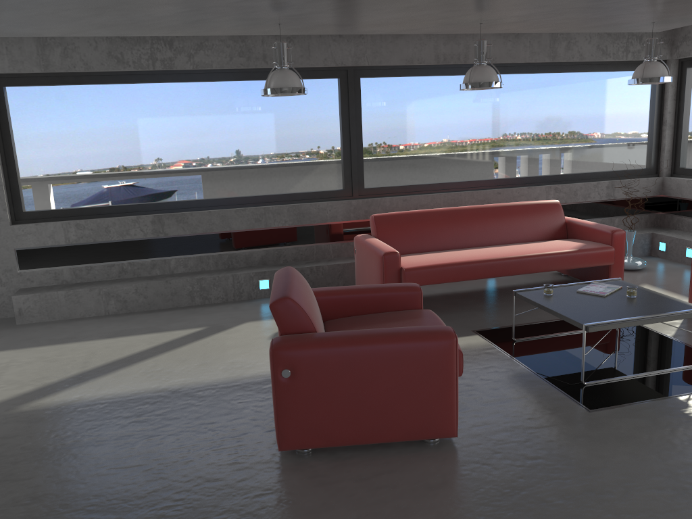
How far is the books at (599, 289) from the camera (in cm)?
482.8
